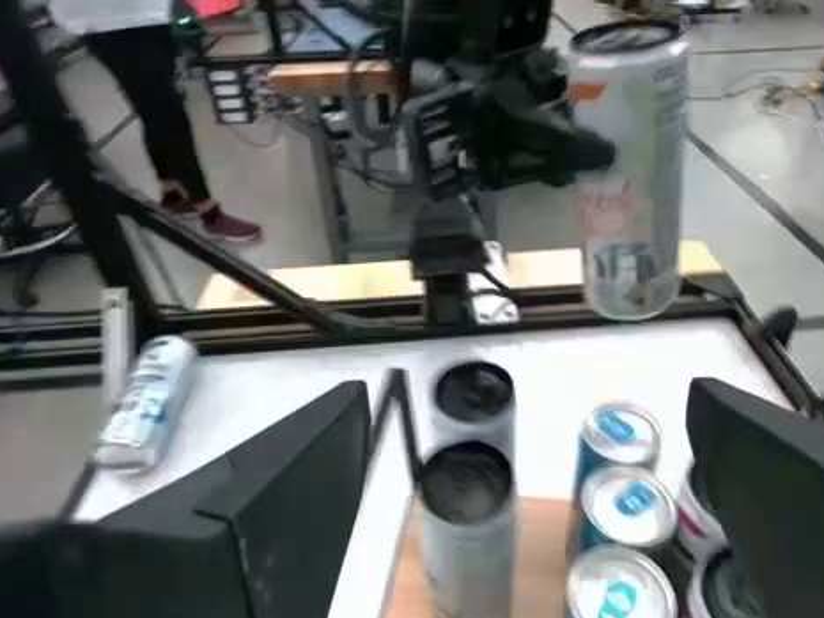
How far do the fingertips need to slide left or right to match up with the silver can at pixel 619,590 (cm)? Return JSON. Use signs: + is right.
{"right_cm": 5.9}
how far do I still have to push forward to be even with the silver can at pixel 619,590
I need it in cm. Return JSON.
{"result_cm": 12.5}
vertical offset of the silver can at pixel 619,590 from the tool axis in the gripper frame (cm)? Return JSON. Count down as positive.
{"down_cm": 17.3}
